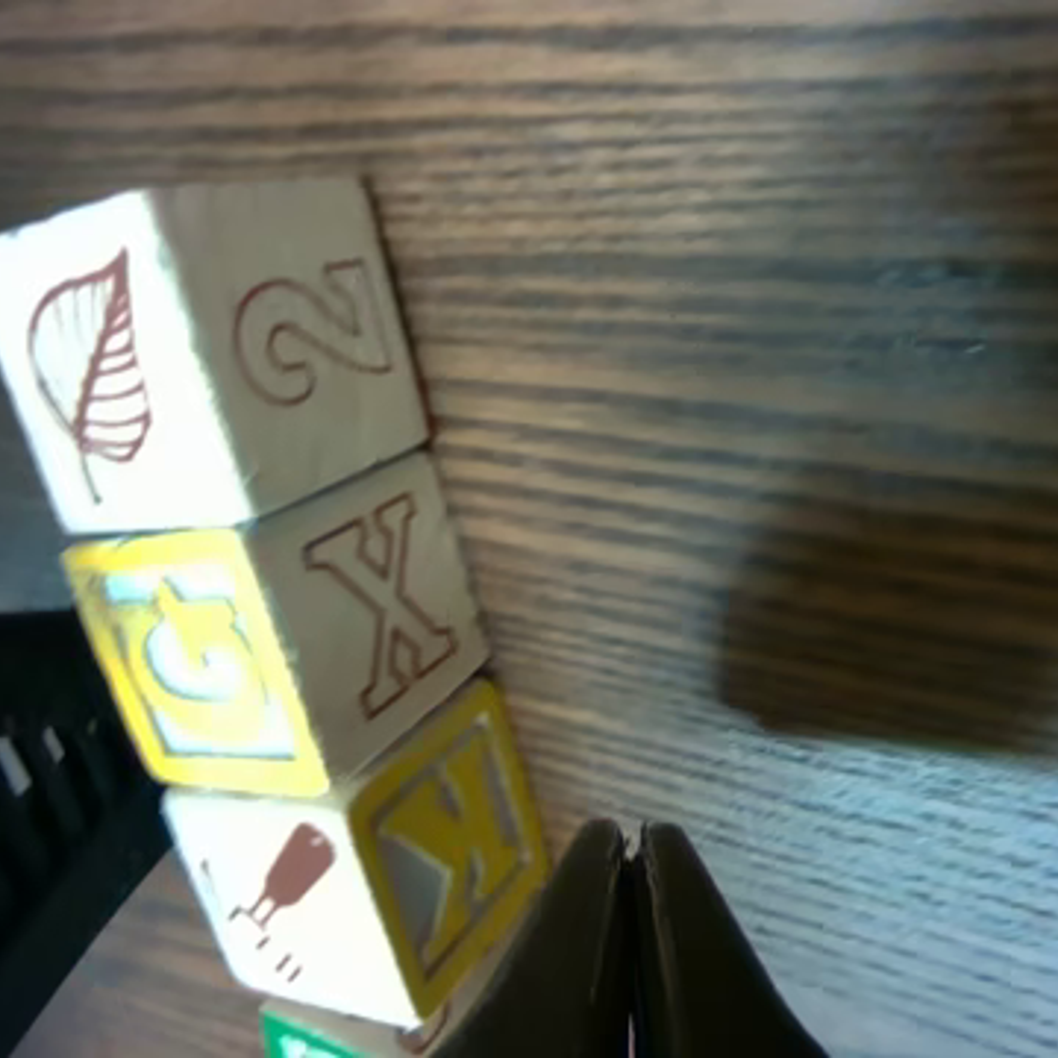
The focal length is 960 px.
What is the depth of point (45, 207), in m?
0.129
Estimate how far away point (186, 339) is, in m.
0.084
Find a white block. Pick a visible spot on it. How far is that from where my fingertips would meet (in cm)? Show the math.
Where the fingertips would meet: at (624, 875), depth ≈ 9.5 cm
White block: at (186, 307), depth ≈ 8.3 cm
Forward = object depth − fingertip depth = 8.3 − 9.5 = -1.2 cm
Right of the fingertips ≈ -3.8 cm
Down from the fingertips ≈ -5.4 cm
Straight-line distance = √(forward² + right² + down²) = √((-1.2)² + (-3.8)² + (-5.4)²) = 6.7 cm
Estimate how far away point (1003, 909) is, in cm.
10.2
